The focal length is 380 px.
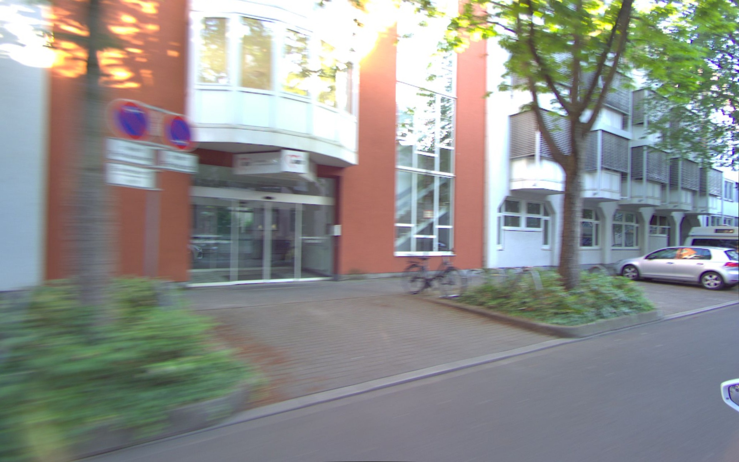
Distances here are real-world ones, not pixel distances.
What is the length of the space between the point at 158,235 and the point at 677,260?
56.7ft

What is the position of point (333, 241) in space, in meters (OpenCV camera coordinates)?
(-1.21, 0.23, 11.71)

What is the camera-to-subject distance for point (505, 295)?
7.54 metres

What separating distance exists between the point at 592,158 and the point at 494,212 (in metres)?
6.04

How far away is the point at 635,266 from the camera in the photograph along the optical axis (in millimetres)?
15345

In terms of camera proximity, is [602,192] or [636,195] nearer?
[602,192]

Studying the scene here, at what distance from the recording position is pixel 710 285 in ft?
44.2

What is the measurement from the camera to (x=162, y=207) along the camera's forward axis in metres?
8.89

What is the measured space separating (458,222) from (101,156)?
487 inches

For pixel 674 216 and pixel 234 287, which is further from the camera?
pixel 674 216

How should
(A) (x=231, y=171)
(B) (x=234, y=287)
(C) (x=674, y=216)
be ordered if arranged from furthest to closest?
1. (C) (x=674, y=216)
2. (A) (x=231, y=171)
3. (B) (x=234, y=287)

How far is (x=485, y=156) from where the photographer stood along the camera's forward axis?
15.0 meters

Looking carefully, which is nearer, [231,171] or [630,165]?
[231,171]

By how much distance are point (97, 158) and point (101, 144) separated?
19 centimetres

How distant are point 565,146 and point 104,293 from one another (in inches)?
299

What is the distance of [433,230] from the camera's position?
1707 cm

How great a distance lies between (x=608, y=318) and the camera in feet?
22.4

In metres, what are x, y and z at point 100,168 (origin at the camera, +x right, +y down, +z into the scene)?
(-2.44, -0.56, 3.40)

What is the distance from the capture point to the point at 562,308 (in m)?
6.70

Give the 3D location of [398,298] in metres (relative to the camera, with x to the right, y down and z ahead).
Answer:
(0.59, 1.39, 8.51)

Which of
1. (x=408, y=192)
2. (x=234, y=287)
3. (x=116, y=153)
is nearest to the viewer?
(x=116, y=153)

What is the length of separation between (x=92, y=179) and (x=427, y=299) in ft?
21.5

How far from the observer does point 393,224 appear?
12694 millimetres
